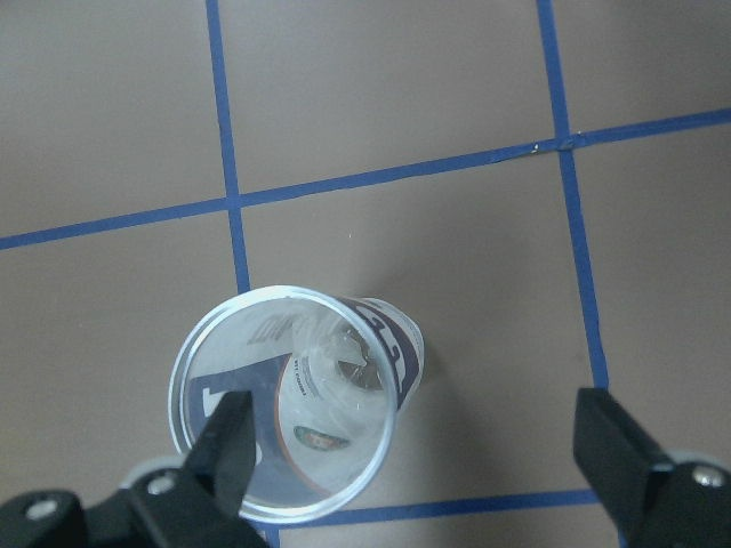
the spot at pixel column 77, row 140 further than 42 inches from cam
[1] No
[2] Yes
1
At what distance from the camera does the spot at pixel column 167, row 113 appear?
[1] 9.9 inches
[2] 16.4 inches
2
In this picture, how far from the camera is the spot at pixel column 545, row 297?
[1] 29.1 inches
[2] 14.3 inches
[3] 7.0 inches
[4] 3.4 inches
2
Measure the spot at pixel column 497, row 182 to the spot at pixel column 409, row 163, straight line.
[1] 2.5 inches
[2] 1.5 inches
1
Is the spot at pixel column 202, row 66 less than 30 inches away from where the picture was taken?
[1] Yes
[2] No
1
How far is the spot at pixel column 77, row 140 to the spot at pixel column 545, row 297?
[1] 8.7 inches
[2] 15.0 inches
2
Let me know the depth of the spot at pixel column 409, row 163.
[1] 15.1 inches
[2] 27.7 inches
1
